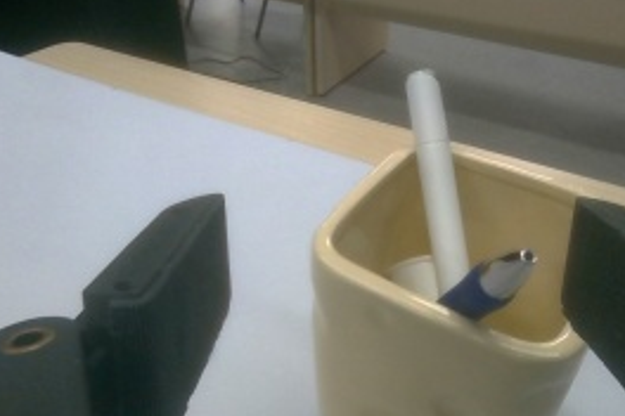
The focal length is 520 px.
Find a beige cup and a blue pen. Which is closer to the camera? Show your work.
Beige cup: pixel (443, 386), depth ≈ 14.6 cm
Blue pen: pixel (481, 294), depth ≈ 12.6 cm
Comparison: 12.6 < 14.6
Answer: blue pen
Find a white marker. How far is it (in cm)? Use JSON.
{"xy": [436, 164], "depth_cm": 19.3}
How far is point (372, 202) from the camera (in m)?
0.185
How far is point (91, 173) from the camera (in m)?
0.373
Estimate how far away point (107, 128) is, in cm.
42.4
